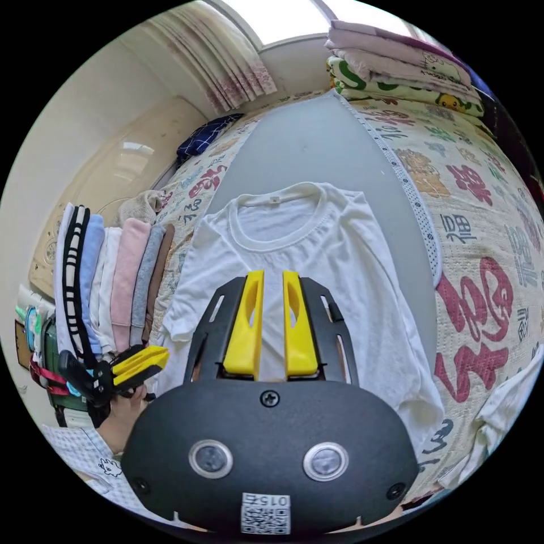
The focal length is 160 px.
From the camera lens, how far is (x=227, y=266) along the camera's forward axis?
0.33 metres

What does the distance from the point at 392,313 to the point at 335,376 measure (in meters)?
0.18

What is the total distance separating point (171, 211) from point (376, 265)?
0.85 metres

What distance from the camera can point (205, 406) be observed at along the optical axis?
0.04 metres

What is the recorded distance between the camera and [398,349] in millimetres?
161

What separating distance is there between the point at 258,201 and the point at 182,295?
298mm

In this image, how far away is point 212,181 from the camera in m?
0.59

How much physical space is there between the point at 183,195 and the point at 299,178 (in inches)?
24.33

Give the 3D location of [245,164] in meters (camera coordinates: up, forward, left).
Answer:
(0.415, 0.509, 0.103)

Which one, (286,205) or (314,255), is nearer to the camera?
(314,255)

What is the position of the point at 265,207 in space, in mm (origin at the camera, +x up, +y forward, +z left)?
(159, 355, 17)

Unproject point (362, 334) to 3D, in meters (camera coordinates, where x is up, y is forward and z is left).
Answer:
(-0.078, 0.189, -0.122)

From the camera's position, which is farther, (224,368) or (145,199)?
(145,199)

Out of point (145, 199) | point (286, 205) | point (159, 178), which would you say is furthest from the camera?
point (159, 178)

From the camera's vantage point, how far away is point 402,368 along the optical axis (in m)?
0.15

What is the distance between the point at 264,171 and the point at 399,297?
1.537ft

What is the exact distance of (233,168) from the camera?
532mm

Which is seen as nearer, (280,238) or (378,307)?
(378,307)

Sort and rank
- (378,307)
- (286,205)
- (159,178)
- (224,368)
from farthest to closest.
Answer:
(159,178) > (286,205) > (378,307) > (224,368)

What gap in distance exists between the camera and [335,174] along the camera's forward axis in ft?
1.03

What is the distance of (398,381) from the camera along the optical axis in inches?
5.66

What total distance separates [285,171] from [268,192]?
9.0cm

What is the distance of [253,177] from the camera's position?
0.44 meters
